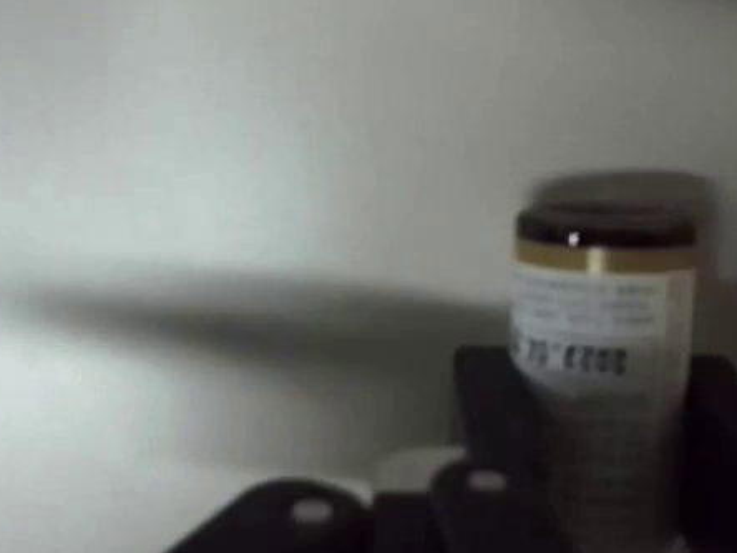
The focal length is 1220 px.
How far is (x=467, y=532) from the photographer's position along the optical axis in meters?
0.12

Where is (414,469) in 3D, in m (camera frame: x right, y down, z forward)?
(0.006, 0.025, 0.159)

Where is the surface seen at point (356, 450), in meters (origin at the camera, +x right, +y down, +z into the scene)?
(-0.002, 0.025, 0.177)

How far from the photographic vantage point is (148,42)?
0.17 metres

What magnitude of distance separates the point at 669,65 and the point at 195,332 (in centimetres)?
7.6

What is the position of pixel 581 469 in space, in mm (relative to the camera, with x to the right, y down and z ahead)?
(28, 25, 160)

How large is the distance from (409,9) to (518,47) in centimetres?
1.6

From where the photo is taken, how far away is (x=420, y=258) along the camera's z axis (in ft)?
0.56

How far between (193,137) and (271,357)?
33 mm

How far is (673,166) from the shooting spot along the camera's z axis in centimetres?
17.1

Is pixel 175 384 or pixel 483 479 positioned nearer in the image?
pixel 483 479

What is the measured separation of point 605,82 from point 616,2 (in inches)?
0.42

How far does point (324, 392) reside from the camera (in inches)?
6.89

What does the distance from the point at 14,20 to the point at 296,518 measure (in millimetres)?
84

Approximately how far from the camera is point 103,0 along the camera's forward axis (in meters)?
0.16

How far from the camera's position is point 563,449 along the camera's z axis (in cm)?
16.0

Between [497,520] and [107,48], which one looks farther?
[107,48]

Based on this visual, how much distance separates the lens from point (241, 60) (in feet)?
0.54

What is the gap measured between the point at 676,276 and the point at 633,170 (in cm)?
2.0

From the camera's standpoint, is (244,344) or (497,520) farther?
(244,344)

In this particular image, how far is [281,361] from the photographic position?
17.4cm
